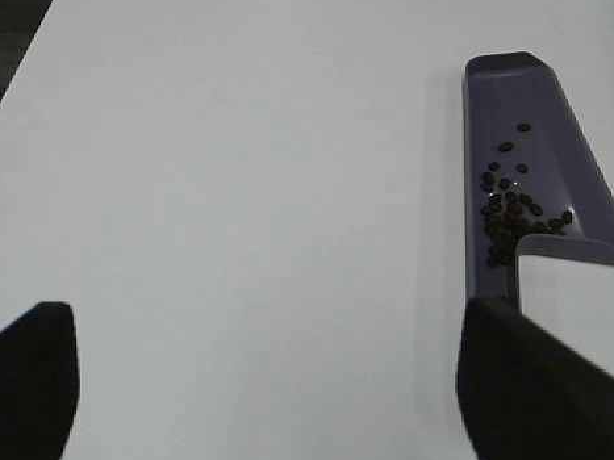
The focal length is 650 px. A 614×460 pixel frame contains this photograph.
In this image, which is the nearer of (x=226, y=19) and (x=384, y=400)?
(x=384, y=400)

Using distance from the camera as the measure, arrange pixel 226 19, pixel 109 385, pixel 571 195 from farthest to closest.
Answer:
pixel 226 19, pixel 571 195, pixel 109 385

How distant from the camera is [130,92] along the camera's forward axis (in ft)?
1.759

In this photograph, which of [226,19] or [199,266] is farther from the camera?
[226,19]

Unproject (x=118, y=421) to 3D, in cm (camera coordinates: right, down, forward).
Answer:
(-10.7, 10.9, 37.7)

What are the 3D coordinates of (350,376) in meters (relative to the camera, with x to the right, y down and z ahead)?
(0.025, 0.086, 0.398)

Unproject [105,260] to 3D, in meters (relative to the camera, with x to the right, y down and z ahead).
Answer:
(-0.137, 0.021, 0.438)

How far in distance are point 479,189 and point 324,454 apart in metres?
0.219

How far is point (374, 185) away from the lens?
48.4 centimetres

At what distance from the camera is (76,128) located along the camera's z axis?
0.510 m

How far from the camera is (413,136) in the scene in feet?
1.690

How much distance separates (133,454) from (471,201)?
0.903 ft

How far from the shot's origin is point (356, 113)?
52.8cm

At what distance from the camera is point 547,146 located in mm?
503

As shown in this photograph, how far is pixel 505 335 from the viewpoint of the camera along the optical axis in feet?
0.348

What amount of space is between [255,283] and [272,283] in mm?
11

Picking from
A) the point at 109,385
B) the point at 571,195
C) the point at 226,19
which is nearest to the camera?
the point at 109,385

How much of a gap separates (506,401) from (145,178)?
0.410 m

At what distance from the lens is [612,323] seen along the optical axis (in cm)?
42.5

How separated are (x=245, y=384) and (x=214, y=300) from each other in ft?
0.197

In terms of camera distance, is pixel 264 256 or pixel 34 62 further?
pixel 34 62

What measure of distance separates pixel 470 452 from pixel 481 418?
0.920ft

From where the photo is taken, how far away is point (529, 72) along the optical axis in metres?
0.545
